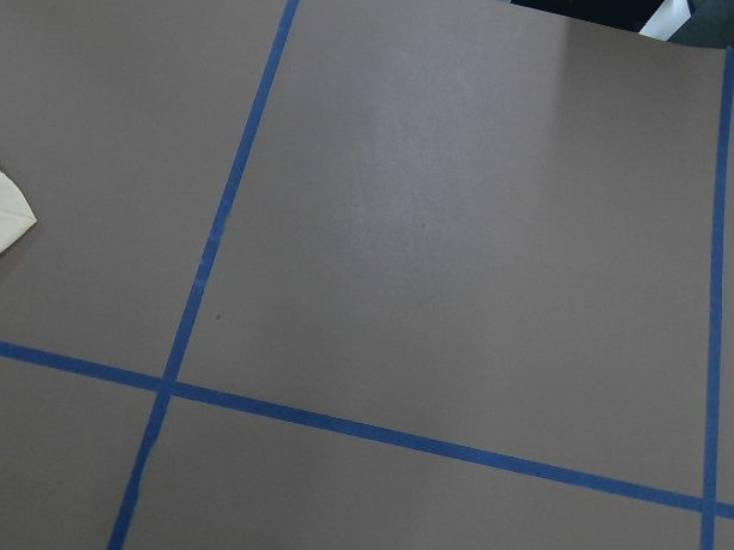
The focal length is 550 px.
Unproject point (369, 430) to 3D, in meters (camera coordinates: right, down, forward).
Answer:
(0.002, 0.111, 0.397)

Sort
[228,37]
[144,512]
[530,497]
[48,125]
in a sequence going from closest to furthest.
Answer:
1. [144,512]
2. [530,497]
3. [48,125]
4. [228,37]

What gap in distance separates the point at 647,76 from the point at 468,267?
253 millimetres

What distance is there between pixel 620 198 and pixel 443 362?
208mm

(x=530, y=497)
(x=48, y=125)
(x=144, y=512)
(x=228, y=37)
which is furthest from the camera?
(x=228, y=37)

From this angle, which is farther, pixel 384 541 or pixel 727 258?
pixel 727 258

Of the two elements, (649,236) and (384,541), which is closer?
(384,541)

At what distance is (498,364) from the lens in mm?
417

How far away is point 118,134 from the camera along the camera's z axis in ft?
1.45

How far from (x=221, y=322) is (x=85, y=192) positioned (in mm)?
150

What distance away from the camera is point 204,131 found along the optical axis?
0.45 meters

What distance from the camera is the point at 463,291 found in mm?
431

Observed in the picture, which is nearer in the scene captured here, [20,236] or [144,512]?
[144,512]

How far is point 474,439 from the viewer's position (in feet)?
1.32

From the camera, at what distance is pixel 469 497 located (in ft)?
1.28

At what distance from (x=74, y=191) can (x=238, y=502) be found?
0.27 metres

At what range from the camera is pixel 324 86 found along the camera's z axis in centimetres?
47.0

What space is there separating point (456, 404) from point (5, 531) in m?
0.31

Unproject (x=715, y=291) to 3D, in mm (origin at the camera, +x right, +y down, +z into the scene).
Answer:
(281, 14, 448)

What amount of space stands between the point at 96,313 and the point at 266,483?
0.17 m

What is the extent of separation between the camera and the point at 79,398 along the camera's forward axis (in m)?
0.39

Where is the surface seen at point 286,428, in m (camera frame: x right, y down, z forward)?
(-0.057, 0.109, 0.392)

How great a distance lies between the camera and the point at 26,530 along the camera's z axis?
14.20 inches
